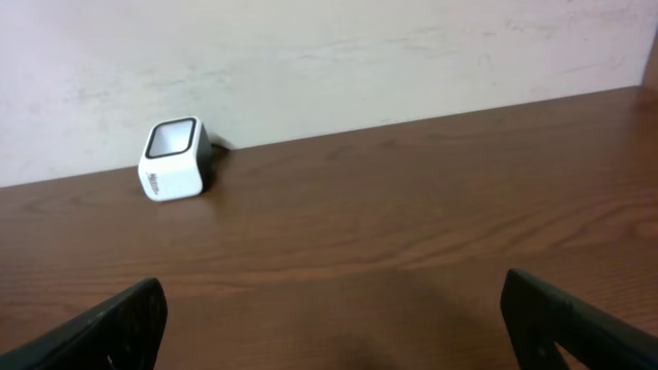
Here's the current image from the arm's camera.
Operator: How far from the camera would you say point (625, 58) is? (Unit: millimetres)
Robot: 537 mm
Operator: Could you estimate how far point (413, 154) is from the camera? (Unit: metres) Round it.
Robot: 0.50 m
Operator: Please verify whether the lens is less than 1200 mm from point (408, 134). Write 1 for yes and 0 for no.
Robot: 1
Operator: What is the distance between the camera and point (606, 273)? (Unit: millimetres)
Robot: 273 mm
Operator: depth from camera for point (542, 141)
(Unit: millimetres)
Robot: 468 mm
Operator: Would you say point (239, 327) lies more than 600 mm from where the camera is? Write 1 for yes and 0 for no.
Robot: 0
